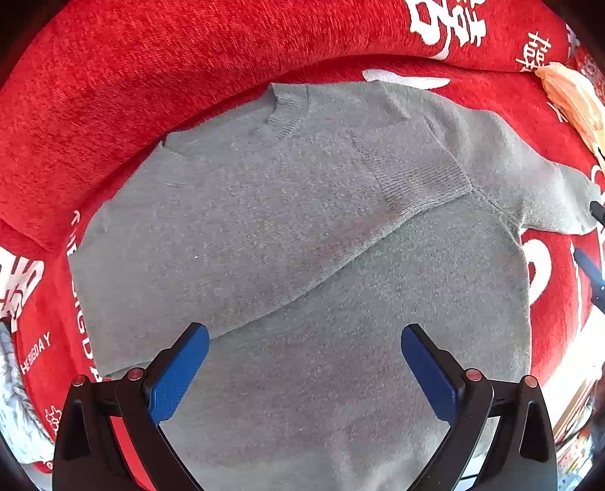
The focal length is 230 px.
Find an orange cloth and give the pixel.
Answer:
(570, 98)

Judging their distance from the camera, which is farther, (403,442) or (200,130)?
(200,130)

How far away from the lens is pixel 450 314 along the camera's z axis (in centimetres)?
12.3

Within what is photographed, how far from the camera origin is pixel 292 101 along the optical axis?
0.18m

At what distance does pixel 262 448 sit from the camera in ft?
0.36

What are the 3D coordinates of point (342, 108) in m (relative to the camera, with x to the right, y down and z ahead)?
(0.033, -0.130, 0.173)

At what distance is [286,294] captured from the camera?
13.5 centimetres

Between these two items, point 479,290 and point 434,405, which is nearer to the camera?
point 434,405

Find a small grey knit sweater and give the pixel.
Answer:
(302, 234)

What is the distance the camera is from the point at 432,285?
0.13m

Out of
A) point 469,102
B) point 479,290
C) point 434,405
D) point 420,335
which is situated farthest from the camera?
point 469,102

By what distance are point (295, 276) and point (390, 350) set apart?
0.07 m

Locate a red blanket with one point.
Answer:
[113,94]

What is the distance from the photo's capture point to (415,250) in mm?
137

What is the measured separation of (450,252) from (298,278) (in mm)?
102

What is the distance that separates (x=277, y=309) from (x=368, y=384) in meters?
0.07

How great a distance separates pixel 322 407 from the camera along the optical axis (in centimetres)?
11.4

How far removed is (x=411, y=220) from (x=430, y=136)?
7.8 cm

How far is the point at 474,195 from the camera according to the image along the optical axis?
0.14m

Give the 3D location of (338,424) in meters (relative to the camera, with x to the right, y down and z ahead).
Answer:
(0.021, 0.100, 0.112)
